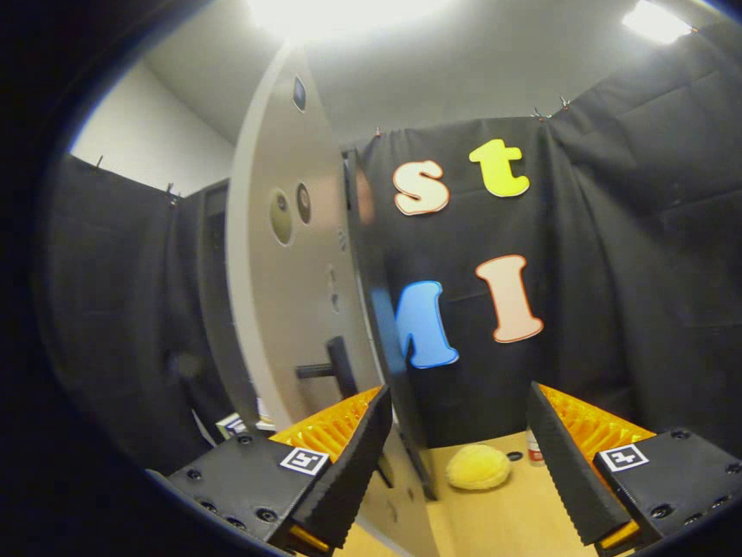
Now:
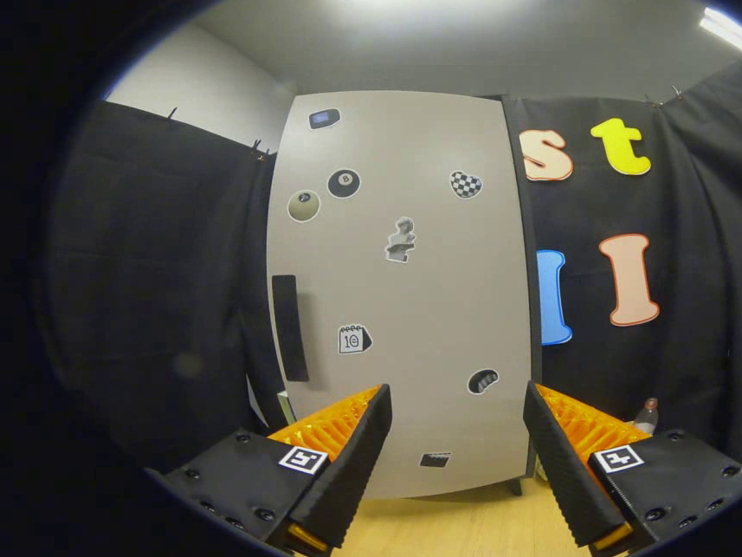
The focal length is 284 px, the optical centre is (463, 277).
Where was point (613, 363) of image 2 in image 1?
[505, 379]
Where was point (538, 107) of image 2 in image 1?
[419, 138]
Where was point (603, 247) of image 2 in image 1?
[480, 271]
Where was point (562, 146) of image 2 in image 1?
[439, 176]
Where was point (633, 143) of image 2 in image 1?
[512, 163]
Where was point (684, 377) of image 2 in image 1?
[586, 384]
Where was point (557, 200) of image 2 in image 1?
[431, 231]
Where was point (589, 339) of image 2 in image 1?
[473, 358]
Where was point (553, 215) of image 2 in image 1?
[428, 246]
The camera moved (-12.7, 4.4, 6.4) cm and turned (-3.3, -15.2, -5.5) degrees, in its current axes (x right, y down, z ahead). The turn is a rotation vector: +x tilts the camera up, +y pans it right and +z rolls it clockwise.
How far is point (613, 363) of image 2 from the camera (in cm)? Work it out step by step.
Same point in image 1: (505, 379)
Lens distortion: too large to triangulate
Depth by eye: about 70.4 cm
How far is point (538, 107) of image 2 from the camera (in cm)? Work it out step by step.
Same point in image 1: (419, 138)
Lens distortion: too large to triangulate
Depth by eye: about 81.2 cm
